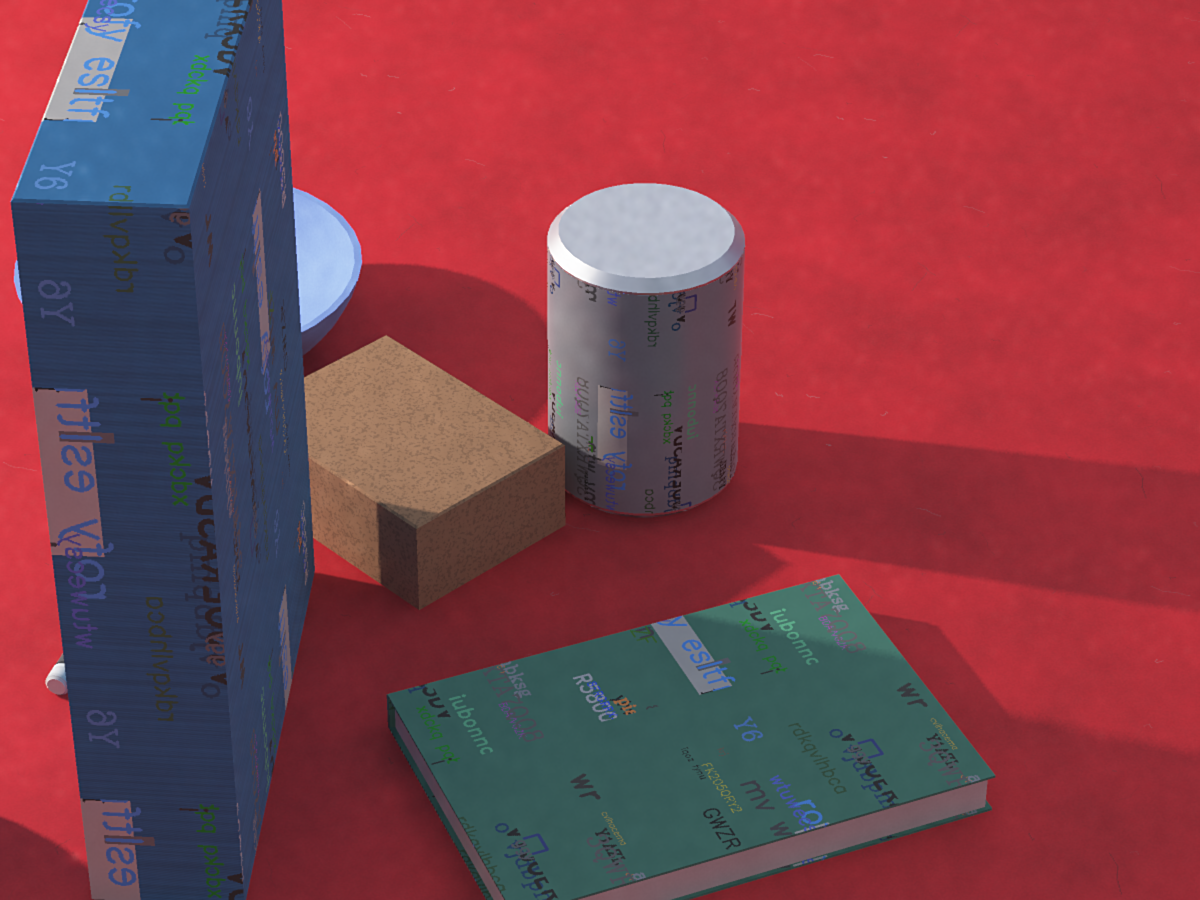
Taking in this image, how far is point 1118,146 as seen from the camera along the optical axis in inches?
59.12

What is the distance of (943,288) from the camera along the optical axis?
4.614ft

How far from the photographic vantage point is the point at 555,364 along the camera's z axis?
1255 mm

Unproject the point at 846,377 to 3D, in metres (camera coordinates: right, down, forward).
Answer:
(0.101, -0.030, 1.353)

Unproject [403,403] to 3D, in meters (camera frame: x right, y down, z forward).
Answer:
(-0.075, -0.018, 1.268)

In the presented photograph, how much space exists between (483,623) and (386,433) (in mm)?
85

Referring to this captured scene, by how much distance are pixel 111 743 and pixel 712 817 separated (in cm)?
20.4

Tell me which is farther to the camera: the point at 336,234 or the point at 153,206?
the point at 336,234

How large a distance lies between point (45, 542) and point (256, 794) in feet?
0.62

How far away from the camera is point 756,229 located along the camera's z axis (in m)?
1.44

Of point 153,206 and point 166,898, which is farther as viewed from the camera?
point 166,898

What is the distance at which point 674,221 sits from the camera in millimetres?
1242

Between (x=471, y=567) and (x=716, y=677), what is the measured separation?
0.12 m

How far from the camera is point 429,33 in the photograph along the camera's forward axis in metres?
1.58

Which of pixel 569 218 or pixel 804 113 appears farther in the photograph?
pixel 804 113

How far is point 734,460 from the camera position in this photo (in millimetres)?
1287

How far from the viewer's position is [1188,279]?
1.41 metres
